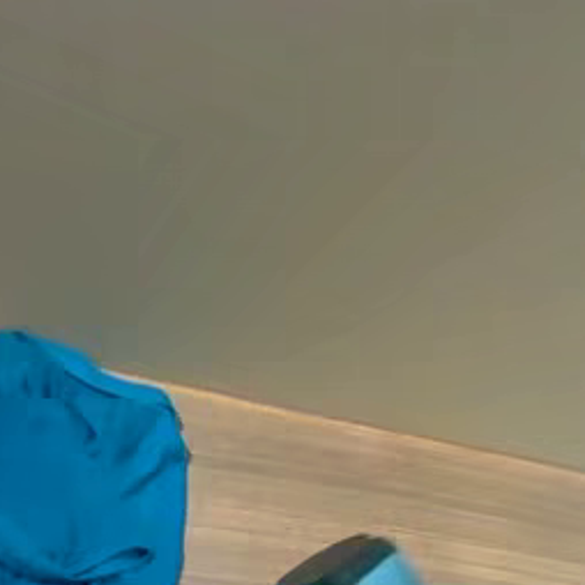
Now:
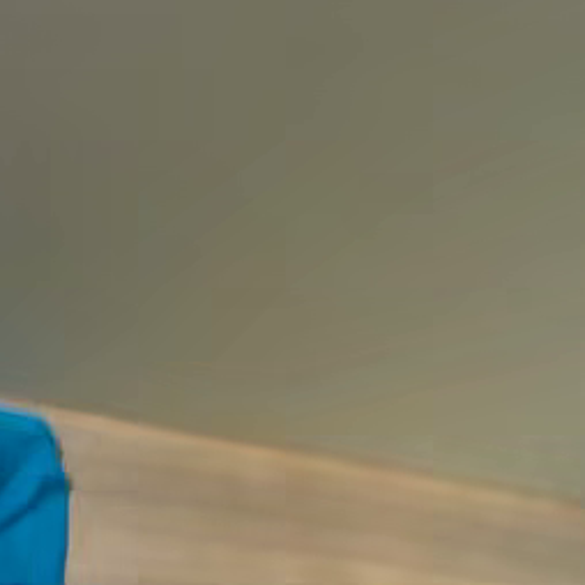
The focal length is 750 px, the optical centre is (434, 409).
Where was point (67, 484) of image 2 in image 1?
[186, 455]
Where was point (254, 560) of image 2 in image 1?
[359, 534]
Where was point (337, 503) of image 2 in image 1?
[439, 481]
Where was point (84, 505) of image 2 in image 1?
[200, 475]
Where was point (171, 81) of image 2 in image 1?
[294, 65]
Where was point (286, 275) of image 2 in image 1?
[397, 255]
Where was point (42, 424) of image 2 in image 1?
[164, 399]
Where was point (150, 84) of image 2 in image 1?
[275, 68]
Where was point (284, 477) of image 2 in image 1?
[388, 455]
